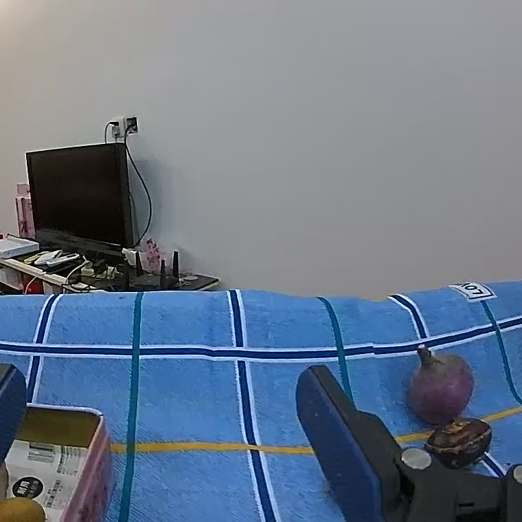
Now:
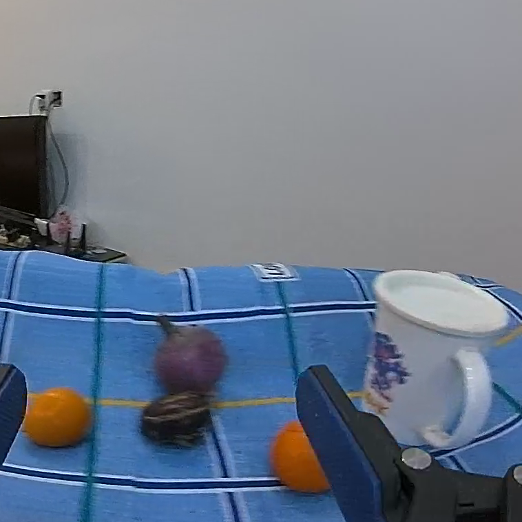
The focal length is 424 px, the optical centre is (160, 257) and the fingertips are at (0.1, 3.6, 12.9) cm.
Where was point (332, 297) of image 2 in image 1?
out of view
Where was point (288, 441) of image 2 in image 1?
out of view
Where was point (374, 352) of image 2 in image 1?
out of view
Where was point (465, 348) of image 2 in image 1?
out of view
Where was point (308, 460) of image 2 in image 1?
out of view
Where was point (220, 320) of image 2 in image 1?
[450, 344]
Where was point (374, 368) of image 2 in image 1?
out of view
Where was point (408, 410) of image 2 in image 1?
out of view
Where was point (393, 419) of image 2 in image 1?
out of view
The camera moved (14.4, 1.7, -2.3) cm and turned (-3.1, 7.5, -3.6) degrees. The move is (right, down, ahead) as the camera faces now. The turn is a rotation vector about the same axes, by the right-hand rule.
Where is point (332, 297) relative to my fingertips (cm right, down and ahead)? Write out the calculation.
In image 1: out of view, so can't triangulate
Depth: about 34.9 cm
Right of the camera: about 15.1 cm
Down from the camera: about 3.5 cm
From the fingertips = (right, down, depth) - fingertips = (15.1, 3.5, 34.9) - (0.1, 3.6, 12.9) = (15.0, -0.1, 22.0) cm
Between the fingers? no
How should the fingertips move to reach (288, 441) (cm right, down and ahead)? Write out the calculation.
In image 1: out of view, so can't triangulate
Depth: about 21.1 cm
Right of the camera: about 7.1 cm
Down from the camera: about 10.2 cm
From the fingertips = (right, down, depth) - fingertips = (7.1, 10.2, 21.1) - (0.1, 3.6, 12.9) = (7.0, 6.6, 8.2) cm
Between the fingers? no
